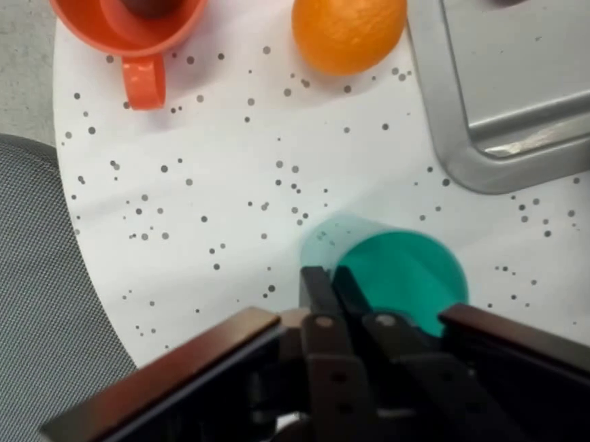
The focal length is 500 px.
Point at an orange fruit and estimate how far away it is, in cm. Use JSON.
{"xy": [346, 29], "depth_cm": 17.5}
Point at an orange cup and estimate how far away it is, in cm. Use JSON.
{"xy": [128, 31], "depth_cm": 20.3}
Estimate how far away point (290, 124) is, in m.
0.22
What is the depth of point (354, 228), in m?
0.23
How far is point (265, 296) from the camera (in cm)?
23.6
